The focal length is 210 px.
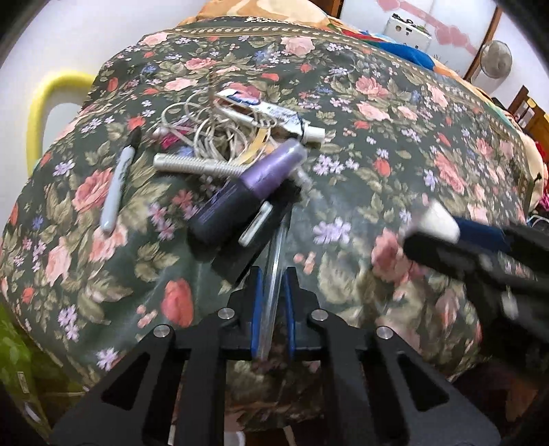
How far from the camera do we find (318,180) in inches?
6.45

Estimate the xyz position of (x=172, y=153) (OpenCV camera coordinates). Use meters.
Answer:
(-0.073, -0.048, 0.132)

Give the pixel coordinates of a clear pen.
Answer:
[275,261]

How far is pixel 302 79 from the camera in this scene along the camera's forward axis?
0.803ft

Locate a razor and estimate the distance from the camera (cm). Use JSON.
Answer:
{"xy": [202, 166], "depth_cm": 12.6}

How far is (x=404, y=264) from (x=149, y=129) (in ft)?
0.851

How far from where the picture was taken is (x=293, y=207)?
150 millimetres

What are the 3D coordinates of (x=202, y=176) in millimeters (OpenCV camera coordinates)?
(-51, -32, 142)

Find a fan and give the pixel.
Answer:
[494,65]

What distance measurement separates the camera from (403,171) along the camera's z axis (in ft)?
0.588

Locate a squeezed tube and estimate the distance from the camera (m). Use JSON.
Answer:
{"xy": [275, 115], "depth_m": 0.167}

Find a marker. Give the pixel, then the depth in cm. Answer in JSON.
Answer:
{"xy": [118, 185], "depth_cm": 11.1}

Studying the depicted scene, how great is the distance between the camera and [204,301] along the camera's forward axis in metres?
0.119

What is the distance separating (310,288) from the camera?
0.125 m

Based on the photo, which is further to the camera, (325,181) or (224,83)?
(224,83)

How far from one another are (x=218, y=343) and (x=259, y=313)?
2.5cm

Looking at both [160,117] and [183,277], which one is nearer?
[183,277]

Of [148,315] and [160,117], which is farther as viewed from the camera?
[160,117]

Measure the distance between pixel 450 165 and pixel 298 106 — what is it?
0.687ft

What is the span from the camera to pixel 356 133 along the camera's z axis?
0.649 ft

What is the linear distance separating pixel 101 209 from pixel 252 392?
6.27 inches

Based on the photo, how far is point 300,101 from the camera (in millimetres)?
217

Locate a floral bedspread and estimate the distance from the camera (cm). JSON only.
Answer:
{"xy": [395, 144], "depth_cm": 19.7}
